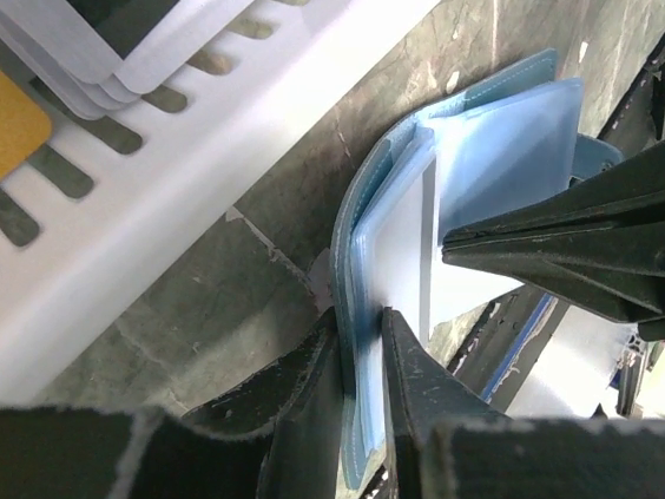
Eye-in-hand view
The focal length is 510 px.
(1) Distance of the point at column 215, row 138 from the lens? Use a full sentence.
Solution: The image puts the point at column 215, row 138 at a depth of 75 millimeters.
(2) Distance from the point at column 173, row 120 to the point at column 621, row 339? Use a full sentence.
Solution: The segment joining the point at column 621, row 339 and the point at column 173, row 120 has a length of 696 millimeters.
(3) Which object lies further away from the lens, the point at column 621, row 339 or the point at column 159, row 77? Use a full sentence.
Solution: Comparing the point at column 159, row 77 and the point at column 621, row 339, the more distant object is the point at column 621, row 339.
